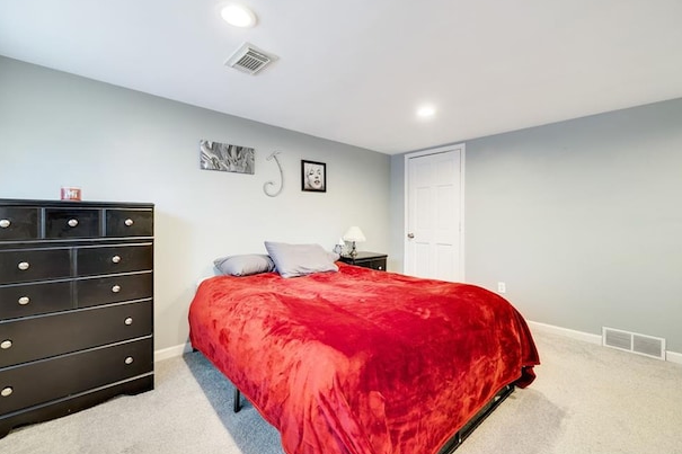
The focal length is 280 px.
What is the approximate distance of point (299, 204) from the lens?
3.45 meters

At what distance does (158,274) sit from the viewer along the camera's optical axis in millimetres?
2469

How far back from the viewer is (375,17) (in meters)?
1.50

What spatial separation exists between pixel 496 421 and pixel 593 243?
2228 mm

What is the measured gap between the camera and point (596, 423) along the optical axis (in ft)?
5.63

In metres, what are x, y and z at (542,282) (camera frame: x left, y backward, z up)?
(-2.27, -3.19, -0.62)

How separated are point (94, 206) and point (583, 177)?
428 centimetres

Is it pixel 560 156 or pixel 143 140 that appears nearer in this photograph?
pixel 143 140

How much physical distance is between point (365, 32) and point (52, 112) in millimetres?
2293

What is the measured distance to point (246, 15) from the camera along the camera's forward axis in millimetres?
1483

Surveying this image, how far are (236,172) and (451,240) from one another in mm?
2909

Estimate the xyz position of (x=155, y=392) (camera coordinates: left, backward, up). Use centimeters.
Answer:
(132, -202, -117)

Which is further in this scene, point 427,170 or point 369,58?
point 427,170

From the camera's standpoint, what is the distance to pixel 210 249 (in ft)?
9.04

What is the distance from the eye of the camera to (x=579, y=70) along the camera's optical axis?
2.00m

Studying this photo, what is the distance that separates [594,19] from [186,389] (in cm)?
343

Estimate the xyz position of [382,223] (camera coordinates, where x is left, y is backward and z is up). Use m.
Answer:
(-0.68, -4.56, 0.06)

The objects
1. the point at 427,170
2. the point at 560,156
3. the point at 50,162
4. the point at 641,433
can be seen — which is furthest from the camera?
the point at 427,170

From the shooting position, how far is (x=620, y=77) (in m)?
2.10

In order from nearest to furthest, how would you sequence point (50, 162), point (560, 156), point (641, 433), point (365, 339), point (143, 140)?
point (365, 339)
point (641, 433)
point (50, 162)
point (143, 140)
point (560, 156)

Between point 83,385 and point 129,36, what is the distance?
85.6 inches

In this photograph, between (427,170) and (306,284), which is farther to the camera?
(427,170)

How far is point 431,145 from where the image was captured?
13.3 feet
